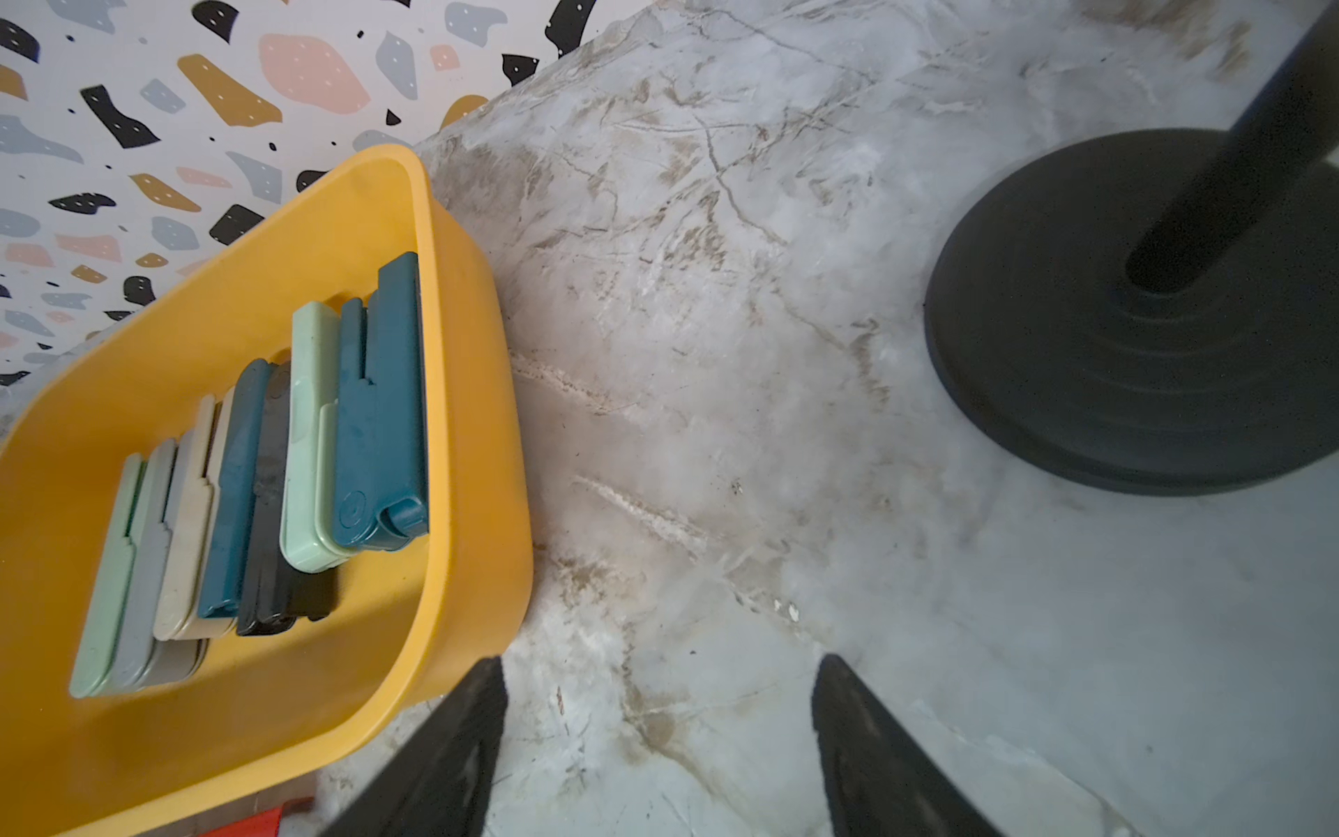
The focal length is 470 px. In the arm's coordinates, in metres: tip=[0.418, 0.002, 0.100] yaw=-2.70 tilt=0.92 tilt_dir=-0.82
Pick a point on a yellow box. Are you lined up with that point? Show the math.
Yellow box: at (109, 765)
Where the gripper would land if it went straight down: (750, 660)
Error right in the image ≈ -0.366 m
Error up in the image ≈ -0.061 m
Image right, in the arm's axes = (cos(yaw), sin(yaw)) = (cos(-2.70), sin(-2.70)) = (-0.904, -0.427)
Image up, in the arm's axes = (-sin(yaw), cos(yaw)) = (0.427, -0.904)
Move = error right × image right + error up × image up = -0.366 × (-0.904, -0.427) + (-0.061) × (0.427, -0.904) = (0.305, 0.211) m
Goal = tip + move = (0.418, 0.002) + (0.305, 0.211) = (0.723, 0.213) m
Length of the move = √(0.305² + 0.211²) = 0.371 m
Lined up (within 0.02 m)? 0.371 ≥ 0.02, so no
